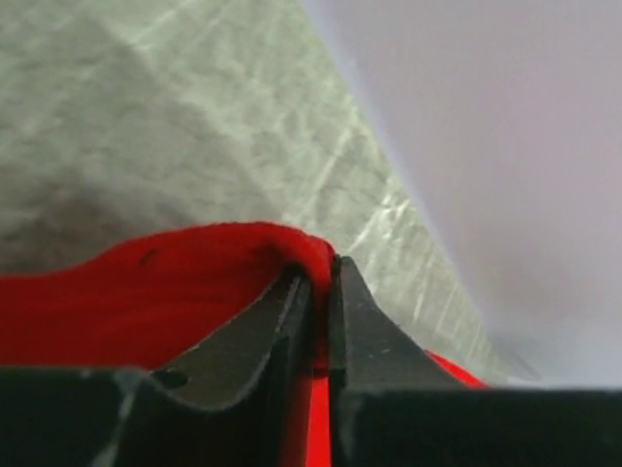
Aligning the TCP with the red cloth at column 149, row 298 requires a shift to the left.
